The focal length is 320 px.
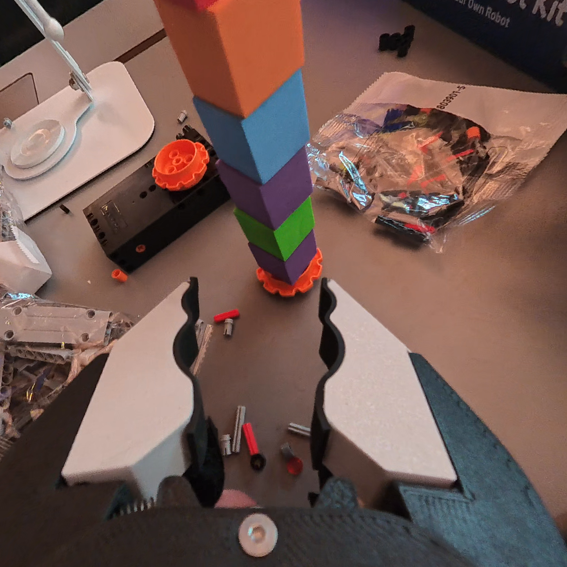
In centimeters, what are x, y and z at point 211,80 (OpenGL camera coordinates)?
(-2.0, 5.4, -9.0)

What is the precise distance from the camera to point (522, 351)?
15.6 centimetres

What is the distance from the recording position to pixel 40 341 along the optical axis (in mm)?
183

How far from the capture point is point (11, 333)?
0.19m

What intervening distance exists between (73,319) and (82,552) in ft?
0.61

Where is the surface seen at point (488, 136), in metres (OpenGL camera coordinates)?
(0.118, 0.084, -0.207)

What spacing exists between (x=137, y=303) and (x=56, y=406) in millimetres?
154

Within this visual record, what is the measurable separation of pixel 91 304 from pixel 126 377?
0.580ft

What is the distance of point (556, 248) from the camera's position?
0.18 meters

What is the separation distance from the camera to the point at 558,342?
15.5cm

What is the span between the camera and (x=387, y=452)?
0.209 feet

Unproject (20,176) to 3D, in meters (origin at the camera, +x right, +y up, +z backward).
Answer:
(-0.257, 0.102, -0.298)

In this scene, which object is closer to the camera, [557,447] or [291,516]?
[291,516]

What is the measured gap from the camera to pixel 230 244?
0.22 metres

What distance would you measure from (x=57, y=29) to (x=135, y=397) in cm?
24.6

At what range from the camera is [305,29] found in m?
0.31

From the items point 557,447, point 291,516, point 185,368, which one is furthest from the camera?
point 557,447

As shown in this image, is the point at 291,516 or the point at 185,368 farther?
the point at 185,368

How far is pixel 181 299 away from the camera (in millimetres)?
112

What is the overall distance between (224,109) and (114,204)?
16.8 centimetres

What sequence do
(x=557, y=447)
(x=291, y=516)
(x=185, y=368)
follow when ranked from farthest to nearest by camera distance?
(x=557, y=447)
(x=185, y=368)
(x=291, y=516)

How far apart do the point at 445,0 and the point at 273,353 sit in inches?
11.15
